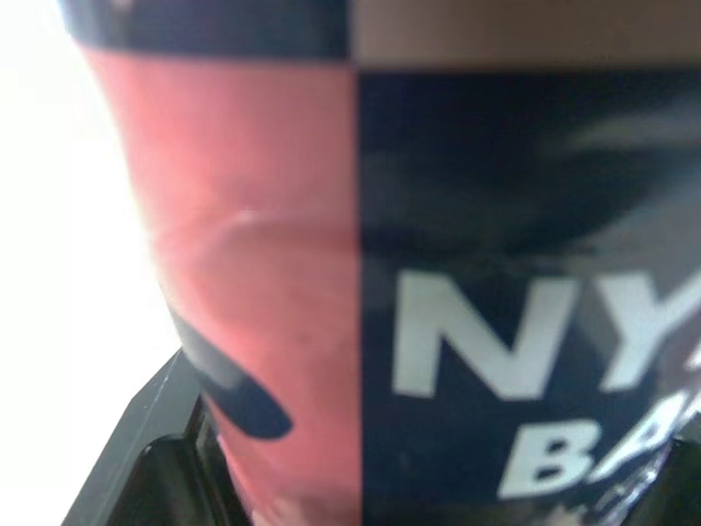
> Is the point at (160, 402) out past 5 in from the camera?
no
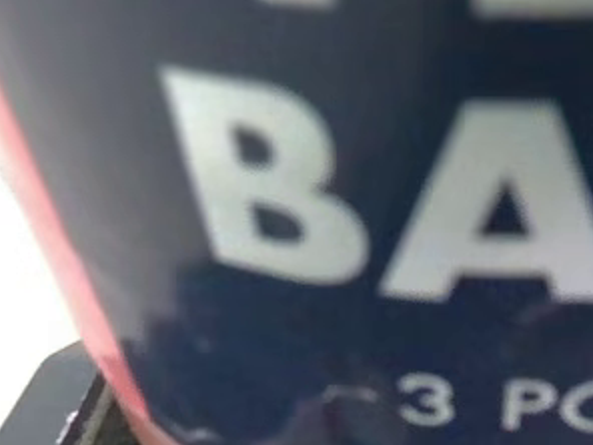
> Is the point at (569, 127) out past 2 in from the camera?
no
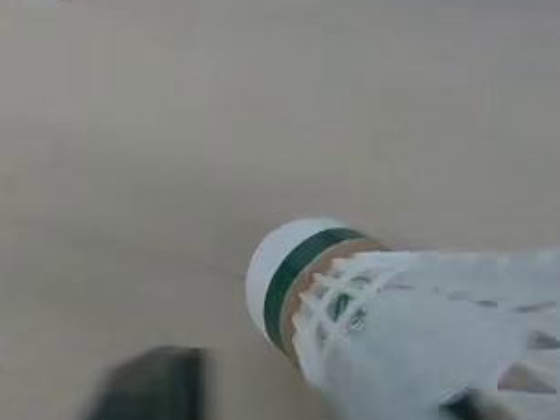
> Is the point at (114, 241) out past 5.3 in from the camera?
yes
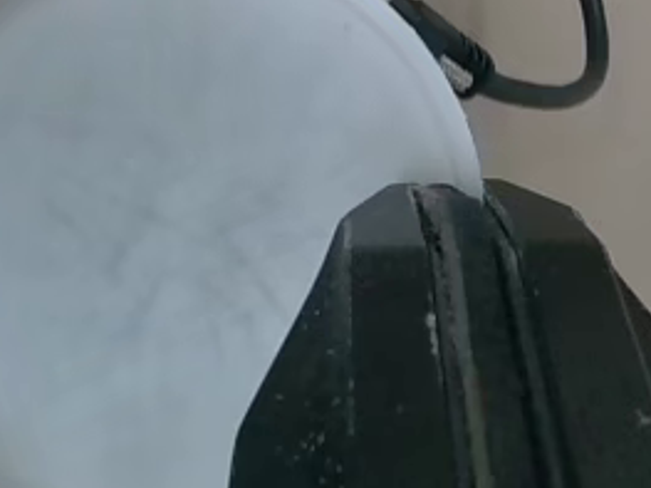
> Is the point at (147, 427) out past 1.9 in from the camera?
yes
